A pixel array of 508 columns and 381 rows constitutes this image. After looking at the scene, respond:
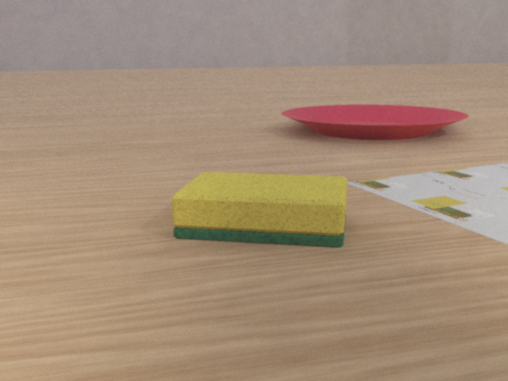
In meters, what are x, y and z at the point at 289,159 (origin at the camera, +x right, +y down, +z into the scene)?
(0.032, -0.027, 0.494)

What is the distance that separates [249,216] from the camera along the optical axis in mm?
278

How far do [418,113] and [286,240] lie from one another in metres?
0.485

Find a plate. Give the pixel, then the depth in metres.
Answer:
(374, 117), 0.723 metres

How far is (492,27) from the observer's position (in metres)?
3.451

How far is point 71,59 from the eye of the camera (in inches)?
112.84

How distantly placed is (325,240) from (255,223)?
3.5cm

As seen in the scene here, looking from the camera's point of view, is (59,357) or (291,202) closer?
(59,357)

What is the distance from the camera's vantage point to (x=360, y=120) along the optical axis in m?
0.720

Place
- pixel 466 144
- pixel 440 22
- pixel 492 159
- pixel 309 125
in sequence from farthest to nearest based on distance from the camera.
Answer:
pixel 440 22 → pixel 309 125 → pixel 466 144 → pixel 492 159

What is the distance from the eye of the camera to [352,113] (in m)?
0.735

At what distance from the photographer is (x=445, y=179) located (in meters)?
0.413

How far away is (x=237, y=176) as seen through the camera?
322 millimetres

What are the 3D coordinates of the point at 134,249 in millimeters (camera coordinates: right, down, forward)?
(-60, 29, 274)

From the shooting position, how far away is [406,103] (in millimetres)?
988

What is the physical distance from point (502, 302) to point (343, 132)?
0.393m

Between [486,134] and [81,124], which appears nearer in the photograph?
[486,134]

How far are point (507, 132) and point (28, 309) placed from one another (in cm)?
58.3
